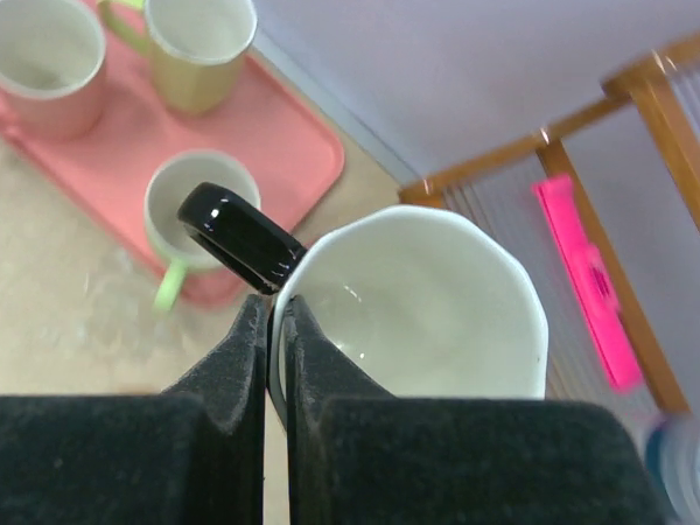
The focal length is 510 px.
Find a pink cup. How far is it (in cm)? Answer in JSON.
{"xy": [41, 43], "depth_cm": 36.9}
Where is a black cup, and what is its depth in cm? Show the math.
Pixel: (230, 228)
Opposite edges: (220, 260), (258, 211)
Apparent size = sqrt((258 - 220)^2 + (260 - 211)^2) = 62 px
Actual size: about 1.8 cm
Depth = focal length * actual size / apparent size = 510 * 1.8 / 62 = 14.8 cm
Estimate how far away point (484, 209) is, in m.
0.366
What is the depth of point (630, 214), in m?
0.383
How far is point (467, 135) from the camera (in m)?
0.468
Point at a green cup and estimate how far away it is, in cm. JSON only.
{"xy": [202, 166], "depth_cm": 36.8}
